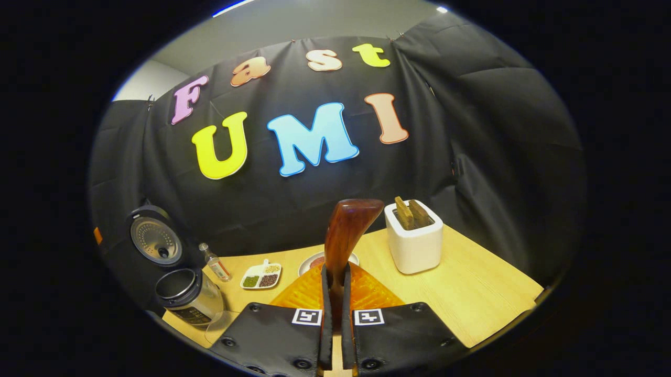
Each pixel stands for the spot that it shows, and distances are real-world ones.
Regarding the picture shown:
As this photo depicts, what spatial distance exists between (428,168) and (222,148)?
3.527 feet

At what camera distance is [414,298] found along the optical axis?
0.942ft

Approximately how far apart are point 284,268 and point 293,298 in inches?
22.33

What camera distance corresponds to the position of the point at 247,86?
638mm

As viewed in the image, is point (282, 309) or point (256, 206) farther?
point (256, 206)

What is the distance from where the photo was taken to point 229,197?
2.319 feet

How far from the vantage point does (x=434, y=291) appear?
0.28 meters

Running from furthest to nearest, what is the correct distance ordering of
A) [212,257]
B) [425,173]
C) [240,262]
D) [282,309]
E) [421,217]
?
1. [425,173]
2. [240,262]
3. [212,257]
4. [421,217]
5. [282,309]

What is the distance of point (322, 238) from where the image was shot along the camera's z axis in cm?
80.0

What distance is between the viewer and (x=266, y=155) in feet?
2.34

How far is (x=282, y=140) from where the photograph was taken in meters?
0.71

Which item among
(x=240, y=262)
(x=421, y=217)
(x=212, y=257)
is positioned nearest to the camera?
(x=421, y=217)

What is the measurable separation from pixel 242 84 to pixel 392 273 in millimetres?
1194

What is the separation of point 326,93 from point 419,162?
0.62 m

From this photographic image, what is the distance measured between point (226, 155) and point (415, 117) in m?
1.00

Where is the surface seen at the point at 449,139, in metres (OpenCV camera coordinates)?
(0.604, -0.321, 0.716)

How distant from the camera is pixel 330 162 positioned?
0.75m

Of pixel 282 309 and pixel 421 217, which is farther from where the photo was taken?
pixel 421 217

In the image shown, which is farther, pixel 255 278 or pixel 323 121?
pixel 323 121

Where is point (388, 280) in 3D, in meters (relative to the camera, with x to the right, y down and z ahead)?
(0.141, 0.278, 0.386)

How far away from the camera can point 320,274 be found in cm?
11.0

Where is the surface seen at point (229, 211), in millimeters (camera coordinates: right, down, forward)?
(-546, 117, 714)

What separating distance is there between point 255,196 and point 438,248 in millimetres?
759
